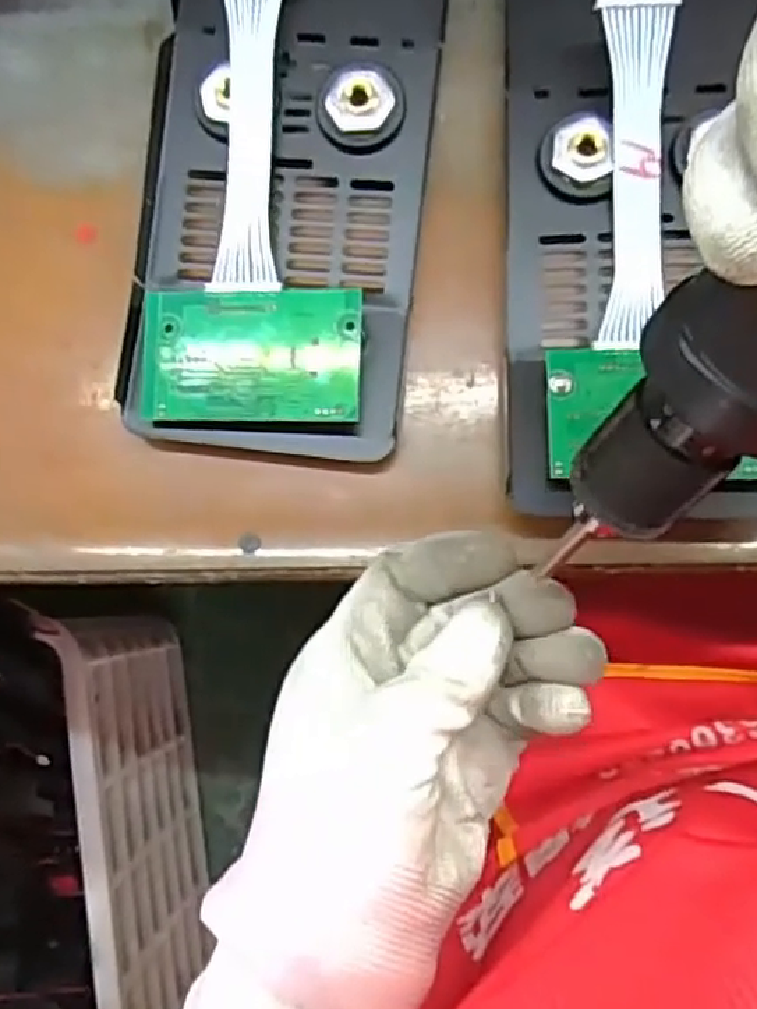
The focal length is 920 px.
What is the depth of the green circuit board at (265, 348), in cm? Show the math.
Endpoints: (141, 356), (361, 356)
Actual span ≈ 7.4 cm
Span in the image = 361 - 141 = 220 px
Depth = focal length * actual span / span in the image = 920 * 7.4 / 220 = 30.9 cm
